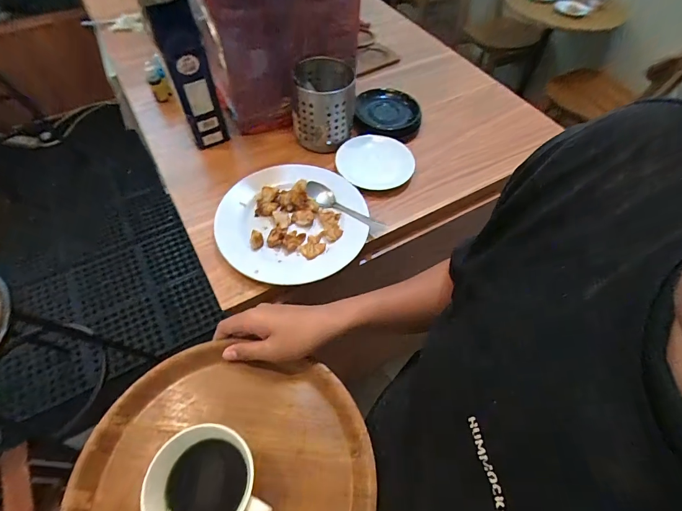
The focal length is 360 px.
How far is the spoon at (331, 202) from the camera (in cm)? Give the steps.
Opposite edges: (306, 185), (382, 234)
Physical span parallel to the image plane ≈ 15.6 cm
Span in the image = sqrt((382 - 306)^2 + (234 - 185)^2) = 90 px
Depth = focal length * physical span / span in the image = 360 * 15.6 / 90 = 62.4 cm
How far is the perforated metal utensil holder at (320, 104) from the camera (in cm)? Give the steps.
Opposite edges: (325, 56), (322, 153)
Physical span parallel to the image plane ≈ 18.9 cm
Span in the image = sqrt((325 - 322)^2 + (153 - 56)^2) = 97 px
Depth = focal length * physical span / span in the image = 360 * 18.9 / 97 = 70.1 cm
